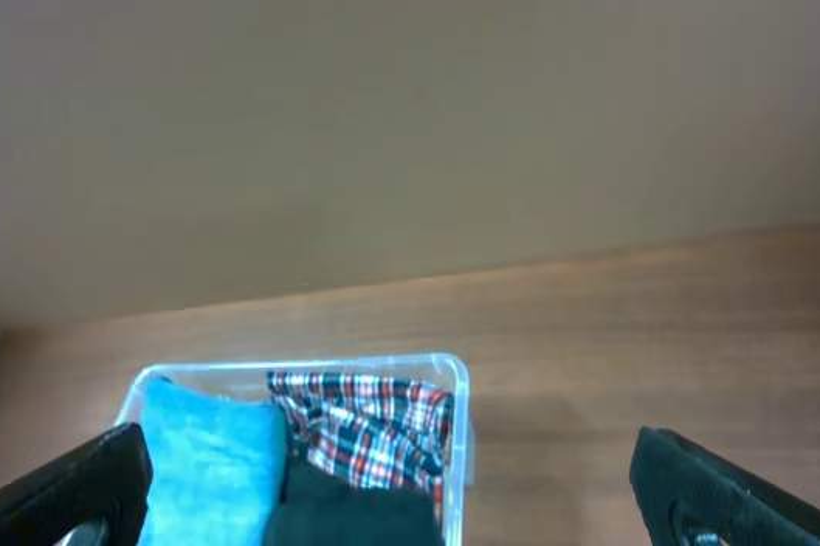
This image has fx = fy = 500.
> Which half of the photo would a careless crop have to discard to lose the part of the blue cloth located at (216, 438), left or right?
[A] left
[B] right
[A] left
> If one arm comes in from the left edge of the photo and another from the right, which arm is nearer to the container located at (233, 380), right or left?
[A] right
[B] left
[B] left
